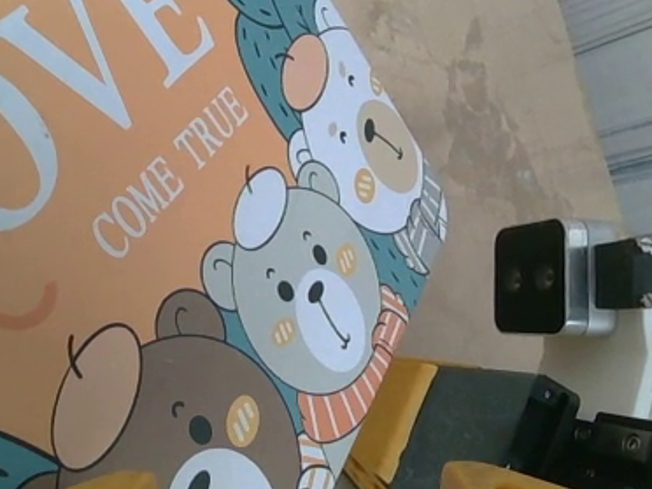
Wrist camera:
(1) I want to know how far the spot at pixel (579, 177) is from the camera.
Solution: 489 mm
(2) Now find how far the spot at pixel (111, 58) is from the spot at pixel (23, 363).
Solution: 54 mm
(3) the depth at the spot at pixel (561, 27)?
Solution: 521 mm
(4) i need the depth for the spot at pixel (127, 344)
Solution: 112 mm
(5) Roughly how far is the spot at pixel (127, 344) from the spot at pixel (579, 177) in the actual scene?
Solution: 436 mm
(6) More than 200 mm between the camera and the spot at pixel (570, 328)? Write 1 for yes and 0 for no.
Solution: 1
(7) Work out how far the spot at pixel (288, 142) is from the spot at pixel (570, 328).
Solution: 134 mm
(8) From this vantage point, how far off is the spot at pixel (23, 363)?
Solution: 98 mm
